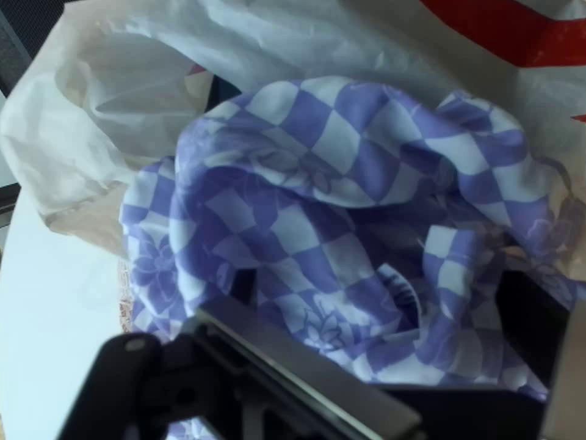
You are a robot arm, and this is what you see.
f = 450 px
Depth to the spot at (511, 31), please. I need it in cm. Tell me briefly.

Its depth is about 15.5 centimeters.

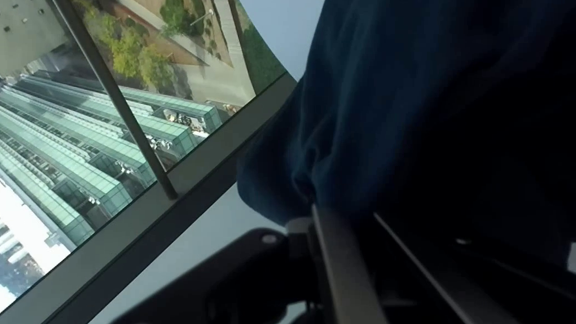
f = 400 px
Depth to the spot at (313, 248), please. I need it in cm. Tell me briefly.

Its depth is about 12.0 centimeters.

